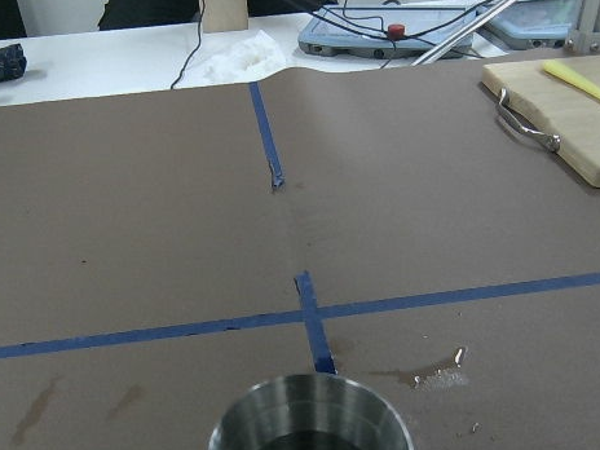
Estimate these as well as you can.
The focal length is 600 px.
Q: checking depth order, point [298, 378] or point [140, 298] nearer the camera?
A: Point [298, 378].
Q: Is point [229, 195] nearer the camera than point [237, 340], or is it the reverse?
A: Point [237, 340].
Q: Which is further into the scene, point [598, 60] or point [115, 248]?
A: Point [598, 60].
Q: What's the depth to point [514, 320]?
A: Approx. 0.342 m.
